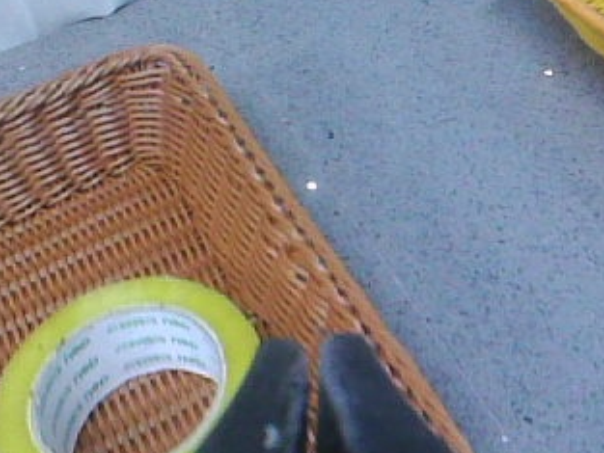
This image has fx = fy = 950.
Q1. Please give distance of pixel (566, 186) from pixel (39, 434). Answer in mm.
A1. 295 millimeters.

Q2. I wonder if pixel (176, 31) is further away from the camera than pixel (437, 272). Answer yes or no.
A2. Yes.

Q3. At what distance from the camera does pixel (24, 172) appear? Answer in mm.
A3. 520 millimeters.

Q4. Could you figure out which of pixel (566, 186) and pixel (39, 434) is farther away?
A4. Pixel (566, 186).

